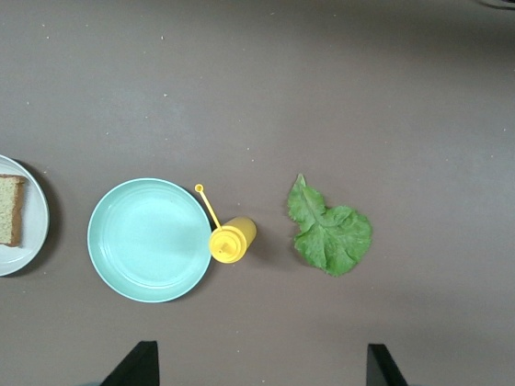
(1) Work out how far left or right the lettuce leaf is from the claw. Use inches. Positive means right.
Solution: 3
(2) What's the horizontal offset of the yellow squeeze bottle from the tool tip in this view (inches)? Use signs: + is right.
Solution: -2
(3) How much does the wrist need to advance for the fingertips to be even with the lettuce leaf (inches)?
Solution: 16
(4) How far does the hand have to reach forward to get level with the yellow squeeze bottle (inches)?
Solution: 11
